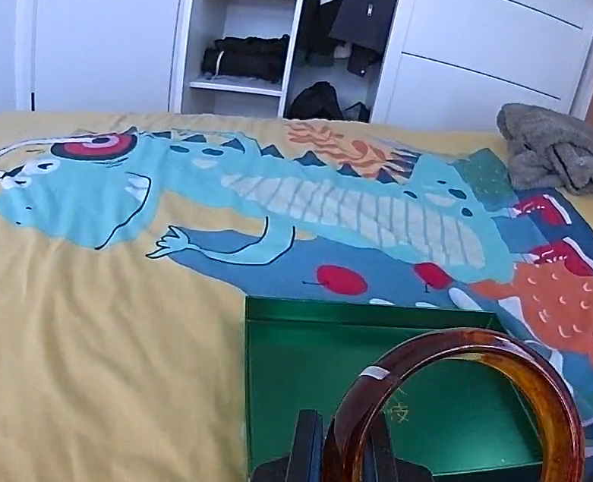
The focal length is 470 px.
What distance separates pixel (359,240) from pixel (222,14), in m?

about 1.587 meters

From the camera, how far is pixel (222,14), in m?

about 1.847 meters

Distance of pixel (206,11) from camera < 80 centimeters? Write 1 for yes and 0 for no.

0

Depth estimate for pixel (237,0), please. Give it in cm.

about 189.7 centimeters

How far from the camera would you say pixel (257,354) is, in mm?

about 463 millimeters

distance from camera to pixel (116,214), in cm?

about 66.7 centimeters

